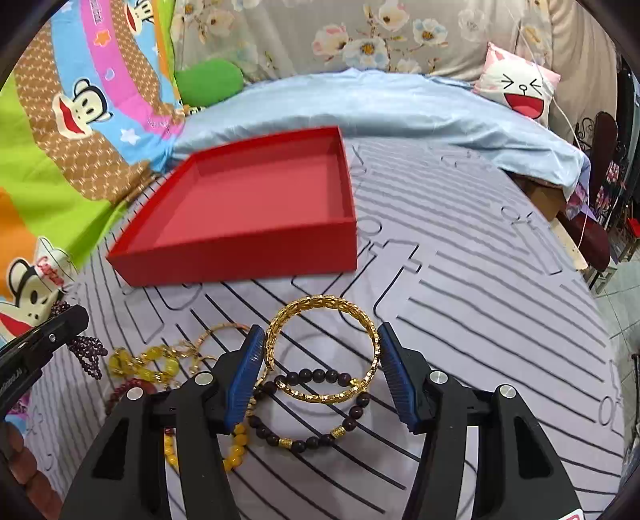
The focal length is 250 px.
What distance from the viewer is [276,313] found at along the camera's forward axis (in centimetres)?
17.8

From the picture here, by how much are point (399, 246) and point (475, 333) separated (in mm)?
99

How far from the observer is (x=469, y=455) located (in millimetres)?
93

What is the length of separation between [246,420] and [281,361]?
0.152 feet

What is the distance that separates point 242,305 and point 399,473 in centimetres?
16.1

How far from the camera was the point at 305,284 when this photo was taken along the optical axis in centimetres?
19.3

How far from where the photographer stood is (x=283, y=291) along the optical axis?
0.190m

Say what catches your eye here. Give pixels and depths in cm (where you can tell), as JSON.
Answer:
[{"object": "grey striped bedspread", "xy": [480, 300], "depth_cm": 16.0}, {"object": "braided gold bangle", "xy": [320, 299]}, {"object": "cartoon cushion", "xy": [520, 92]}, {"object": "dark bead bracelet", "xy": [316, 374]}]

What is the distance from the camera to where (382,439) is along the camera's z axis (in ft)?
0.368

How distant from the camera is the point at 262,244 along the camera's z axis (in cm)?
17.2

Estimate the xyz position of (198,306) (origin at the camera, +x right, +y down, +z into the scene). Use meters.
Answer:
(-0.104, 0.032, 0.189)

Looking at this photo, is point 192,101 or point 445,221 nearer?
point 445,221

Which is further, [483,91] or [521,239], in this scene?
[483,91]

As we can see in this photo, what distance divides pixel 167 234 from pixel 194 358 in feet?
0.603

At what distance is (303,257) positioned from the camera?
0.184 metres

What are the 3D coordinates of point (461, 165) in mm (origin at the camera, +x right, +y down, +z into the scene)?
(210, -154, 305)

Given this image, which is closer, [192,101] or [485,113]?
[485,113]

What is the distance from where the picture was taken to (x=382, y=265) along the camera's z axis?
0.642 ft
